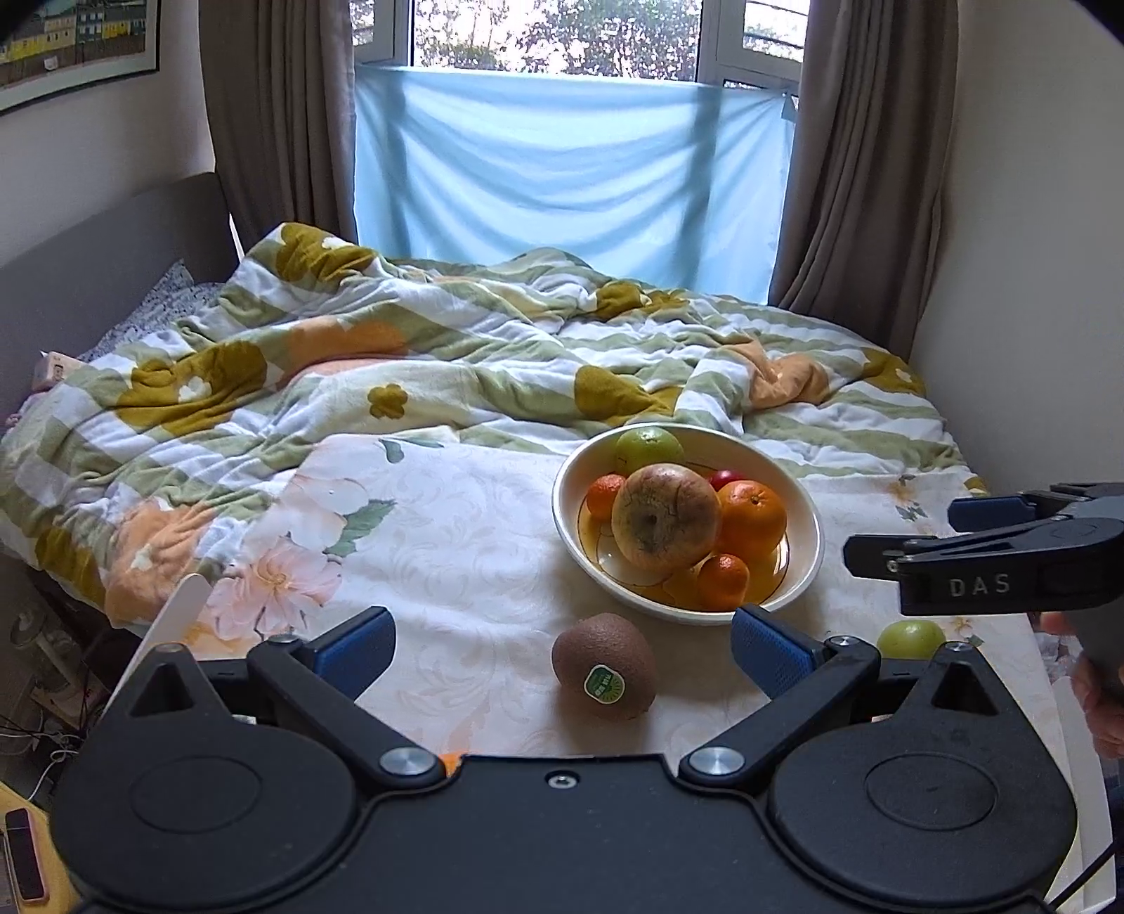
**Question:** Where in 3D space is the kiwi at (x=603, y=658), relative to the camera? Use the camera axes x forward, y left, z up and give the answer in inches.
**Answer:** (10.3, -0.8, -3.4)

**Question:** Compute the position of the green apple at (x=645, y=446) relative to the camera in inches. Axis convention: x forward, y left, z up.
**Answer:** (15.0, -2.4, 1.3)

